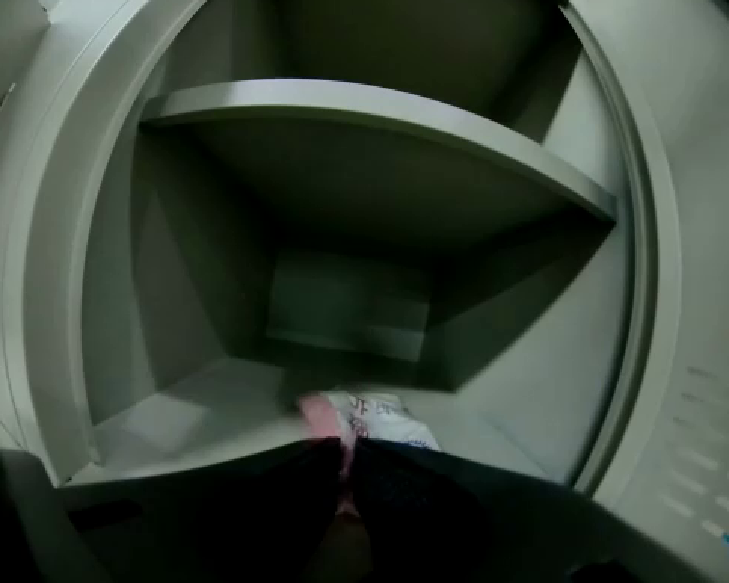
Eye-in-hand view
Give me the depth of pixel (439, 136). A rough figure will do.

11cm

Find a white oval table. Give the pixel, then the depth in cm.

not in the image

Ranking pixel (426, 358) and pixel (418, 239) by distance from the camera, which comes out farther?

pixel (426, 358)

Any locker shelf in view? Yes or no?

yes

